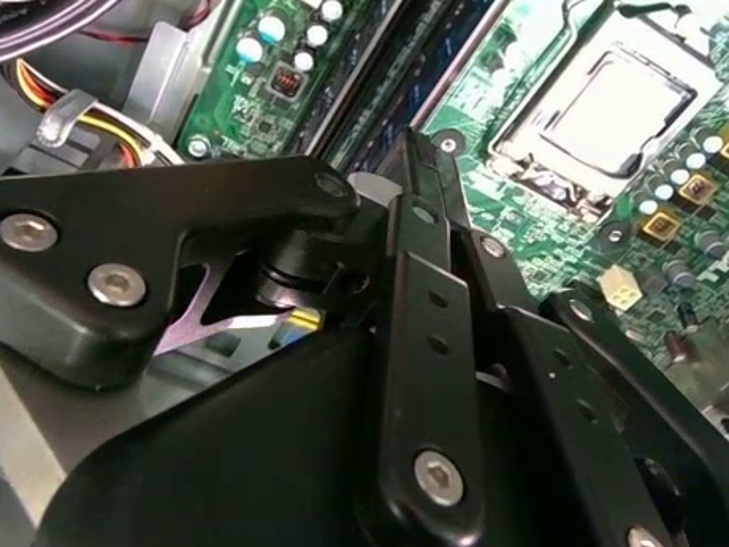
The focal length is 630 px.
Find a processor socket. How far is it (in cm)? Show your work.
Pixel: (628, 86)
Endpoints: (540, 194), (671, 33)
Size in pixels = sqrt((671 - 540)^2 + (194 - 33)^2) = 208 px
Physical size: about 6.7 cm
Distance = focal length * physical size / size in pixels = 630 * 6.7 / 208 = 20.3 cm
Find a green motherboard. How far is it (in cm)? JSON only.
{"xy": [660, 121], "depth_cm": 20.3}
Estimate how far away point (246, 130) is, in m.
0.215
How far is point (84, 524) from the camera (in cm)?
5.1
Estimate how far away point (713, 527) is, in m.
0.082
